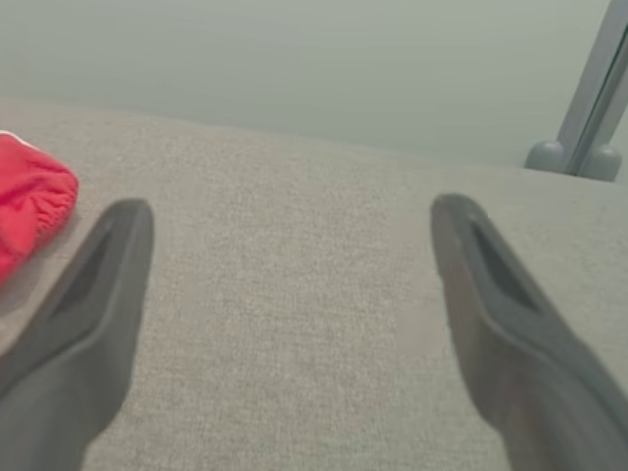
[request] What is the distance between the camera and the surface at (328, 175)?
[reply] Around 412 mm.
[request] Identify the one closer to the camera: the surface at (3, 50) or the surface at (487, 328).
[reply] The nearer one is the surface at (487, 328).
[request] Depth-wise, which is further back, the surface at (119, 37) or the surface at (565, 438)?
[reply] The surface at (119, 37) is deeper.
